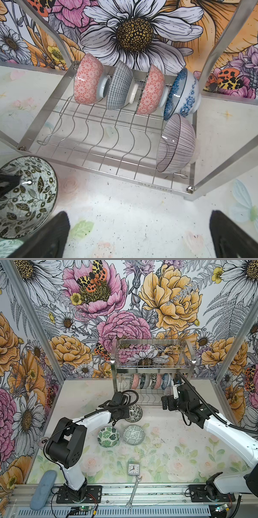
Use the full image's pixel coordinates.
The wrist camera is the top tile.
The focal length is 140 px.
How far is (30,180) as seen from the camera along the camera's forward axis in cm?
28.9

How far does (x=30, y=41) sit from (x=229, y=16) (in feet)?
1.922

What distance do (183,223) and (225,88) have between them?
0.398m

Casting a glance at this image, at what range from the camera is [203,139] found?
36.5cm

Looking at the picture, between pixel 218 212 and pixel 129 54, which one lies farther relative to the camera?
pixel 129 54

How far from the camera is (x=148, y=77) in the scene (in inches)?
11.76

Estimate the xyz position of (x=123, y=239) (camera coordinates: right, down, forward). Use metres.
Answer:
(-0.010, 0.202, 0.273)

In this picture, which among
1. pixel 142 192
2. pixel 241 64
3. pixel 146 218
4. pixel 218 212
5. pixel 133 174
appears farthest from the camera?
pixel 241 64

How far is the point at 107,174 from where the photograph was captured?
30.3cm

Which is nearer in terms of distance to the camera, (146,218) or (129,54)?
(146,218)

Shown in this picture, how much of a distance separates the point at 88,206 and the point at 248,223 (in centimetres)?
33.1

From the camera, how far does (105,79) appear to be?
36.3 cm

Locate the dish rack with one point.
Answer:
[154, 186]

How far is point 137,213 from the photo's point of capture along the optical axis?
294 mm

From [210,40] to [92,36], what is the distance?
32.2 cm

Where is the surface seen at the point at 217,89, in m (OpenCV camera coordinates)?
(0.289, -0.120, 0.455)

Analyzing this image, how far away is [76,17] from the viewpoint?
0.411 metres

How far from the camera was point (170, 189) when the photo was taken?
0.254 m
